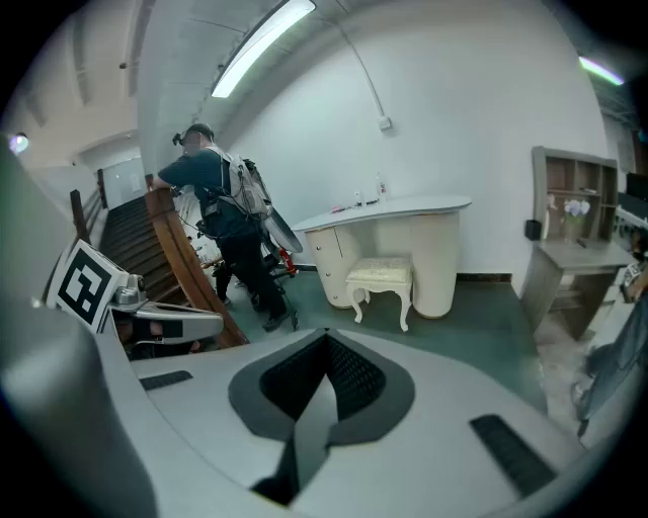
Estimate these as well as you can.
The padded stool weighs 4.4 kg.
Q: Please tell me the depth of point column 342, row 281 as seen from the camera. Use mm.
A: Depth: 1118 mm.
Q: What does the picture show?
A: A wide-angle view of a white-walled room with a dressing table and stool, a person wearing a backpack, and part of a gripper in the foreground.
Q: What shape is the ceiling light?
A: Long and narrow, like a tube.
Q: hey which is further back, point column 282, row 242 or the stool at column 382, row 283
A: Probably point column 282, row 242.
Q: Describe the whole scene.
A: A pale vanity table with a padded stool stands against a white wall on a green floor, with a grey desk and shelves to the right. On the left, a person in dark clothes with a backpack stands near a dark staircase with wooden sides. Grey gripper parts and a black-and-white square marker are close to the camera.
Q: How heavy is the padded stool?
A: 4.4 kg
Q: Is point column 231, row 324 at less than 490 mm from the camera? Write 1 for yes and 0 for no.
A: 0
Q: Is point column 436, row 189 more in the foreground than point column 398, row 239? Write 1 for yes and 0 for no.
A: 1
